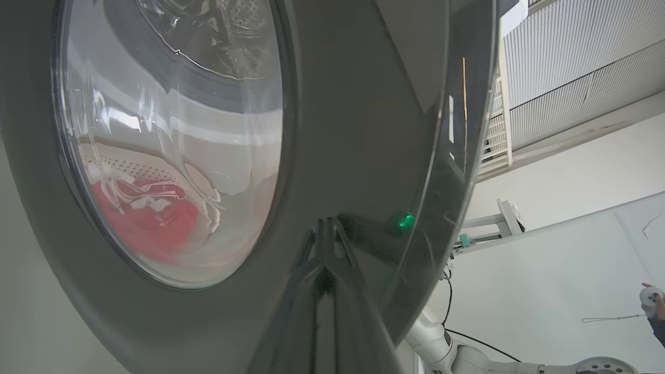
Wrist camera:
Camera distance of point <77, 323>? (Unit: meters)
0.409

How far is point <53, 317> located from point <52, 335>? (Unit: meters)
0.028

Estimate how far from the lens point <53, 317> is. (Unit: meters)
0.387

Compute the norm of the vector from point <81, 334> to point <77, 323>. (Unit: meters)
0.020

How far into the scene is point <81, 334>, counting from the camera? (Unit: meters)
0.408

